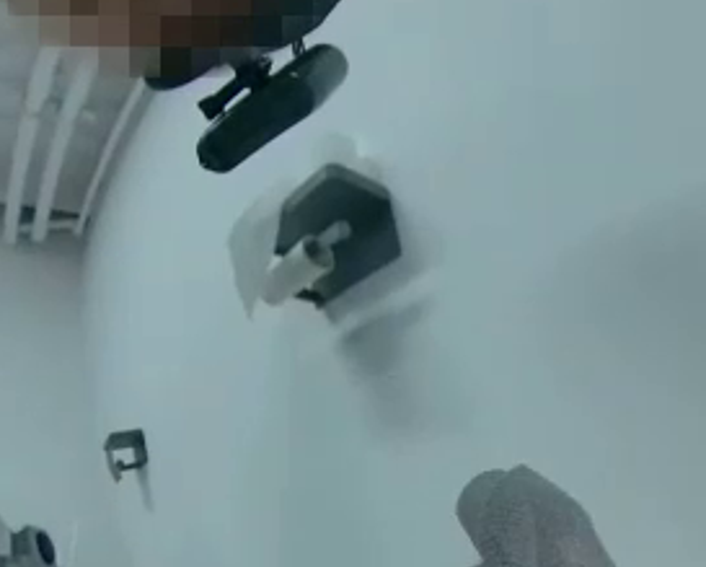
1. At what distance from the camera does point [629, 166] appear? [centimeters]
32.6 centimeters.
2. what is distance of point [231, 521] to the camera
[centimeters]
80.3 centimeters.
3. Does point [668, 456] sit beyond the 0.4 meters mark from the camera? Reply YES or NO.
NO.
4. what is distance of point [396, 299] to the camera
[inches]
20.3 inches.
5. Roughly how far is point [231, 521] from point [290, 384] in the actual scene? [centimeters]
40.9 centimeters.
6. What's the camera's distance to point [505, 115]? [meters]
0.448 meters.
